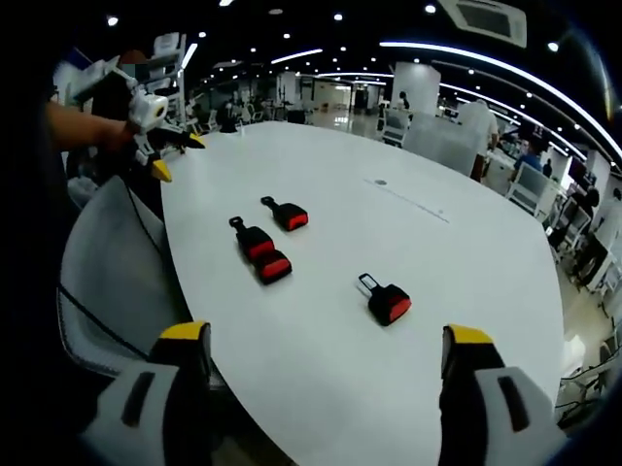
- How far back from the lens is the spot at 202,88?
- Roughly 418.2 cm
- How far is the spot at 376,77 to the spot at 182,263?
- Roughly 711.4 cm
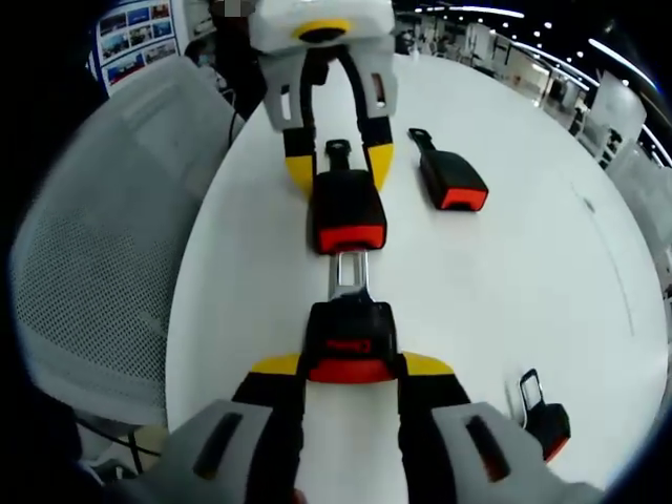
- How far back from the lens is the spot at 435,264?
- Roughly 15.6 cm
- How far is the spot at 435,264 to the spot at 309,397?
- Roughly 12.6 cm
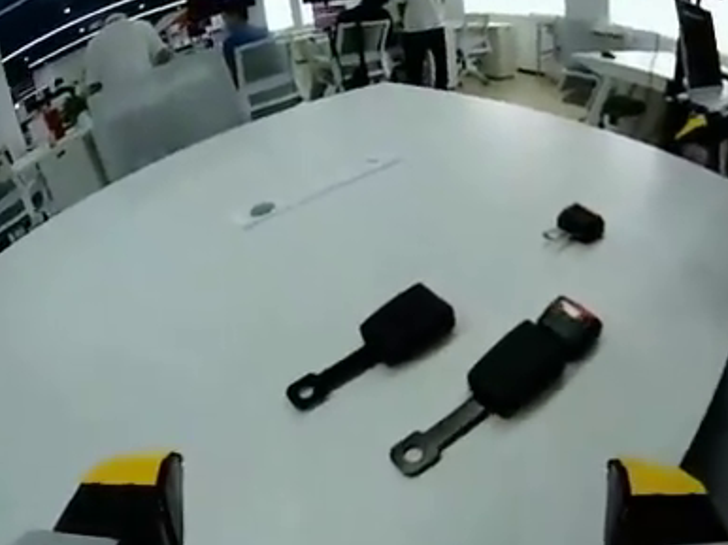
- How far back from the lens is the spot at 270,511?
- Roughly 24.5 cm
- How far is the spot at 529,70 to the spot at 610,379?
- Roughly 486.0 cm
